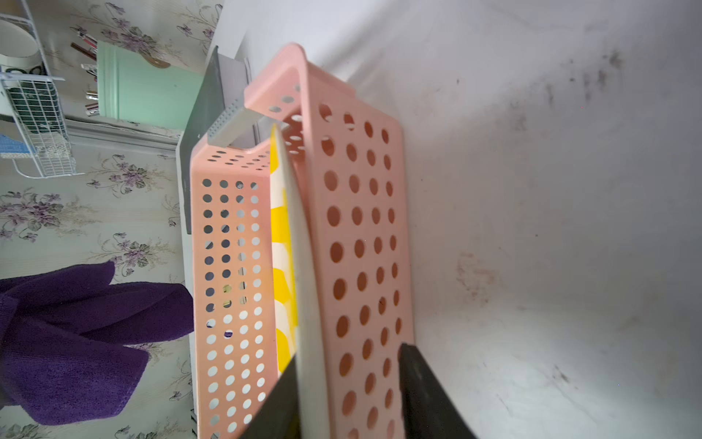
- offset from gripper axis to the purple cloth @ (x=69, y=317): left 29.2 centimeters, down 10.9 centimeters
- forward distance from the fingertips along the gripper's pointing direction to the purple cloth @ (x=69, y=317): 11.8 centimeters
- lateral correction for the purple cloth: left
